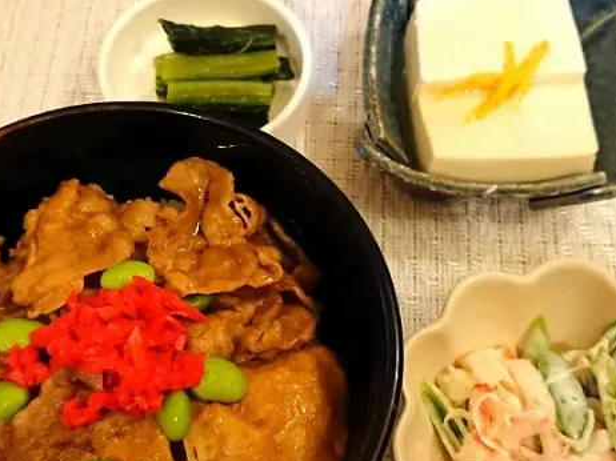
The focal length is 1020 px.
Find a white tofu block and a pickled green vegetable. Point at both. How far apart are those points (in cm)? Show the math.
White tofu block: pixel (514, 124), depth ≈ 36.5 cm
Pickled green vegetable: pixel (264, 79), depth ≈ 39.7 cm
Difference in the image plane ≈ 9.3 cm
Depth difference = 39.7 - 36.5 = 3.2 cm
Total distance = √(difference in the image plane² + depth difference²) = √(9.3² + 3.2²) = 9.8 cm
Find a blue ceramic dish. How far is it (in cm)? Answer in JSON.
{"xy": [604, 83], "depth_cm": 39.2}
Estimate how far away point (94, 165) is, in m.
0.337
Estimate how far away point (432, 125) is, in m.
0.364
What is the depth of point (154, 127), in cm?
32.2
